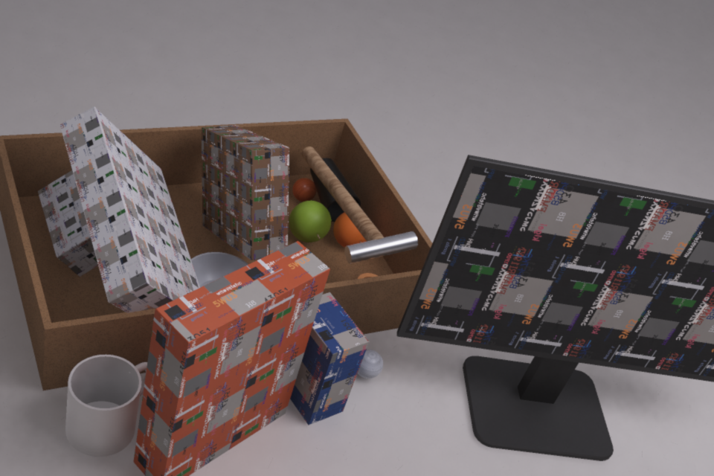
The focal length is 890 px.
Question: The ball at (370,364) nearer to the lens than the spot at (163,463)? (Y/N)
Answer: N.

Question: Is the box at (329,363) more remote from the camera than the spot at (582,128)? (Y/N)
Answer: N.

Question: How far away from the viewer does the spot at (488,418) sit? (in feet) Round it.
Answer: 4 feet.

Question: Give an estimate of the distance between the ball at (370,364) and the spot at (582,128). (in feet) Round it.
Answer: 3 feet.

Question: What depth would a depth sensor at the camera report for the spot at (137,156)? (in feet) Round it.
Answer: 4 feet.

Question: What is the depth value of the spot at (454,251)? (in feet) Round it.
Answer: 4 feet.

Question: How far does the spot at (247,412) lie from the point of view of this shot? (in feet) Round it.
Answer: 4 feet.

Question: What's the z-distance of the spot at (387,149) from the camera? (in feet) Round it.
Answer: 6 feet.

